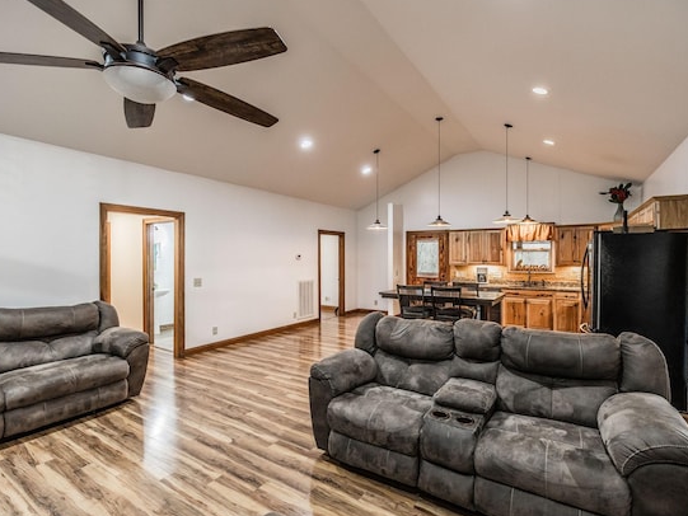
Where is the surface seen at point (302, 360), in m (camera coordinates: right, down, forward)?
(-0.60, 1.49, 5.21)

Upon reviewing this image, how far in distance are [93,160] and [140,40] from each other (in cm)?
318

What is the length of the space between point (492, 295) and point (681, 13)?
11.8 feet

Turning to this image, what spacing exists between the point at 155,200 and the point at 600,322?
5662 millimetres

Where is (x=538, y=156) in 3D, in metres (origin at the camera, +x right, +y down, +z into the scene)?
(3.58, -1.85, 6.55)

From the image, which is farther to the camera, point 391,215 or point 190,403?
point 391,215

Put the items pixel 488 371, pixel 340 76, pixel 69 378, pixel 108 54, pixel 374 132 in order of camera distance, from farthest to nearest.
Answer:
pixel 374 132 > pixel 340 76 > pixel 69 378 > pixel 488 371 > pixel 108 54

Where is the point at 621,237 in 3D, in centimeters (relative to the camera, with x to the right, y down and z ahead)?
(283, -21, 361)

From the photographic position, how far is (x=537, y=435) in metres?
2.06

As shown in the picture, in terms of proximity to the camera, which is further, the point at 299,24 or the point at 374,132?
the point at 374,132

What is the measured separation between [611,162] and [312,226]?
545 centimetres

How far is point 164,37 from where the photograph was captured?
3.07 m

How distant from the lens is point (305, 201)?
779 centimetres

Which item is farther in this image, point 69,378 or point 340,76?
point 340,76

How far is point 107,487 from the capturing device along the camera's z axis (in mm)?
2385

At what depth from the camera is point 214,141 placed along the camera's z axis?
4793 millimetres

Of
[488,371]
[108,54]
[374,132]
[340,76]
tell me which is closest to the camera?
[108,54]

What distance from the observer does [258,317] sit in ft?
22.0

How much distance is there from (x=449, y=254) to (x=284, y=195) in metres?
3.83

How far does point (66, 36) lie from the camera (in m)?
2.87

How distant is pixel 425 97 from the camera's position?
4.79 m

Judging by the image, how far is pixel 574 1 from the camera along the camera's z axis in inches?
81.8

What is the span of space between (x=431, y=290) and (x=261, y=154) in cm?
319
